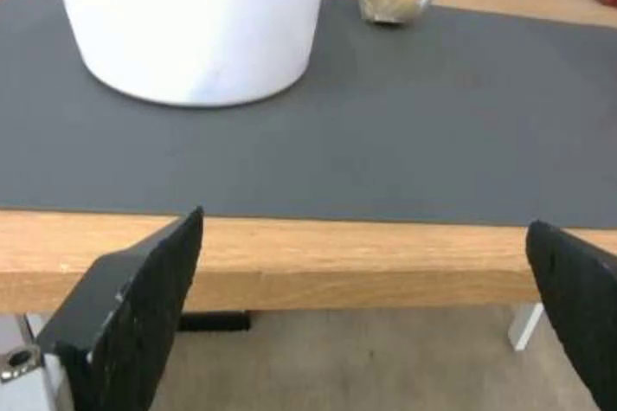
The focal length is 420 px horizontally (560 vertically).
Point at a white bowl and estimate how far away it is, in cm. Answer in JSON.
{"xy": [193, 9], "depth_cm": 25.9}
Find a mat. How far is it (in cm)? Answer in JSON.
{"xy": [401, 123], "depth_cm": 33.6}
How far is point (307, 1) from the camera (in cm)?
31.2
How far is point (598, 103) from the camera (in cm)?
42.0
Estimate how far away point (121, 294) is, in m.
0.087
